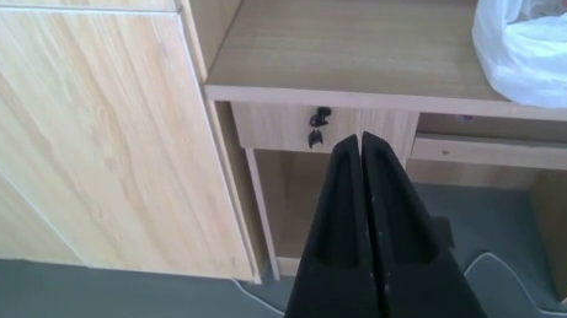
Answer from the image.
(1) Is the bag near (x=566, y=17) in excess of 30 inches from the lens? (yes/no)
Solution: no
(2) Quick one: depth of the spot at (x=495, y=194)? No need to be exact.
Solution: The spot at (x=495, y=194) sits about 45 inches away.
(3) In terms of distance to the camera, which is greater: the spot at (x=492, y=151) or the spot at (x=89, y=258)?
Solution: Looks like the spot at (x=89, y=258).
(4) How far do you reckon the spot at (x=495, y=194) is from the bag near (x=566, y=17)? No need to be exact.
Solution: Approximately 31 inches.
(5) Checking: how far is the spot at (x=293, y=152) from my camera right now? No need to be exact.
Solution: 42 inches from the camera.
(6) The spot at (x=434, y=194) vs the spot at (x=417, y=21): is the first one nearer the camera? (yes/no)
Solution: no
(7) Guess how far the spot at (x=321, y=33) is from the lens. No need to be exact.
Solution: Approximately 25 inches.
